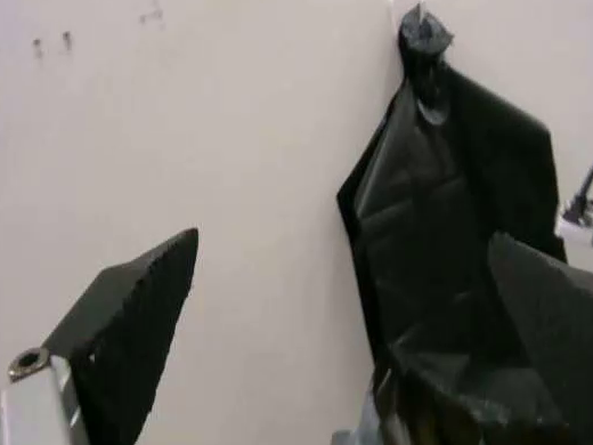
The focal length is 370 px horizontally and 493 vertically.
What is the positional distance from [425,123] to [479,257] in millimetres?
153

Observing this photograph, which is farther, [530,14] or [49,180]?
[530,14]

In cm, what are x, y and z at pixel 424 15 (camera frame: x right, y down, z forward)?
(17.0, -20.4, 48.8)

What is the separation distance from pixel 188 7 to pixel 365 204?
0.919ft

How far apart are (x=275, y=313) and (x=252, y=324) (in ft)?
0.100

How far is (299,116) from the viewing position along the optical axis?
484 millimetres

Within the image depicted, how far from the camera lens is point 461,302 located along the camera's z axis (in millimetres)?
479

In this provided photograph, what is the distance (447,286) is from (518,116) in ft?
0.662

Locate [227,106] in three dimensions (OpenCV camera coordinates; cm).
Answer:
(-8.4, -10.7, 46.7)

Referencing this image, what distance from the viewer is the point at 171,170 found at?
45.2cm

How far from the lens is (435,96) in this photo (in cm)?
49.0

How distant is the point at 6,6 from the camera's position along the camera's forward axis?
1.392 ft

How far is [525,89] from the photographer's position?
548mm

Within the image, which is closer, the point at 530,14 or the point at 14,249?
the point at 14,249

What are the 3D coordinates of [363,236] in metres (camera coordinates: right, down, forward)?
(0.082, 0.013, 0.446)

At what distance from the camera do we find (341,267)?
487 millimetres

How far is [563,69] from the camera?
56.3cm

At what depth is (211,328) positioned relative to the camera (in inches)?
17.86

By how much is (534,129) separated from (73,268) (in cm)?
59.8

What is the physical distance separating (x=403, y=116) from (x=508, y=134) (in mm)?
149
